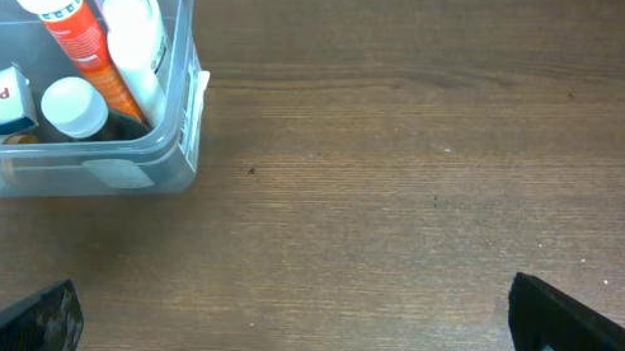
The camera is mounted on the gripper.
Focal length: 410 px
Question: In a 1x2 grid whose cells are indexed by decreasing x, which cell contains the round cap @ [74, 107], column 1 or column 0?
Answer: Column 1.

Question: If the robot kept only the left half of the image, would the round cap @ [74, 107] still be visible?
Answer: Yes.

